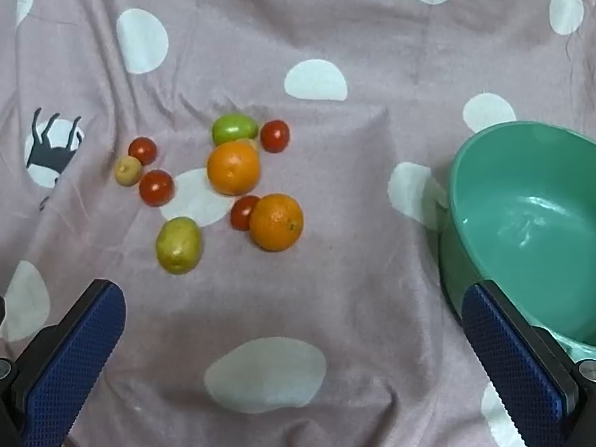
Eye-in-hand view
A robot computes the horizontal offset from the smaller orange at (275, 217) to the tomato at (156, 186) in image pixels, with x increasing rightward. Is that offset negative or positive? negative
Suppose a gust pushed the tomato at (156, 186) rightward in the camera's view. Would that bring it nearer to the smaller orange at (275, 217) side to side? yes
